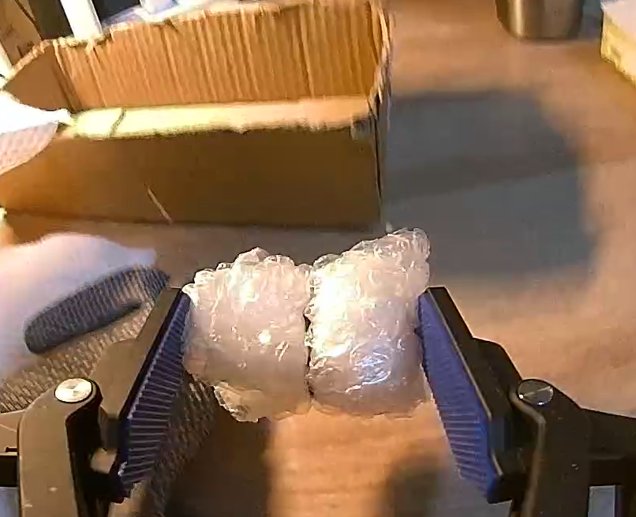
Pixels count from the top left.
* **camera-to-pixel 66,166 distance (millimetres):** 223
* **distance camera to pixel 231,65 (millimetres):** 298
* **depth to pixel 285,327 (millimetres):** 118
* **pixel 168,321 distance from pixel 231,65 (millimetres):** 239
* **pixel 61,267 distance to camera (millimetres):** 198
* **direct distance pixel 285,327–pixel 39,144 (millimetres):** 142
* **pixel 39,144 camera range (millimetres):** 179
